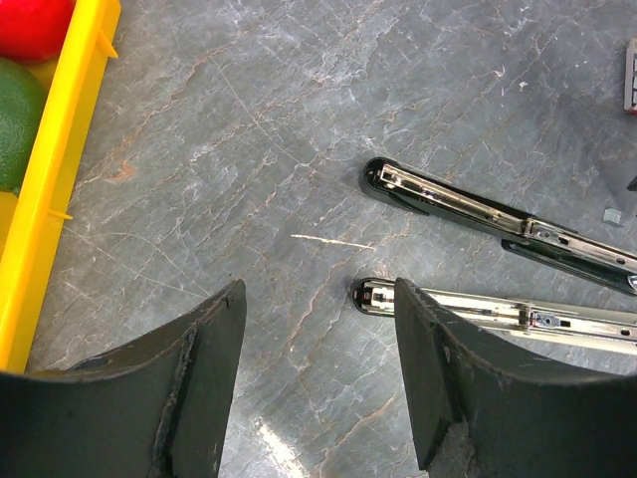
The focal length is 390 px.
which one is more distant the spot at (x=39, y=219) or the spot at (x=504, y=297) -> the spot at (x=504, y=297)
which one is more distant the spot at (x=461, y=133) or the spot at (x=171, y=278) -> the spot at (x=461, y=133)
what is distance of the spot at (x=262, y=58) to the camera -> 316mm
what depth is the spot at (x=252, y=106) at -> 311mm
